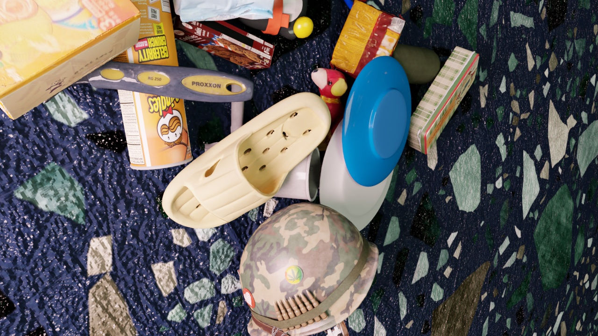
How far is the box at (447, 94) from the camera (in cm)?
87.5
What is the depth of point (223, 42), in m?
0.561
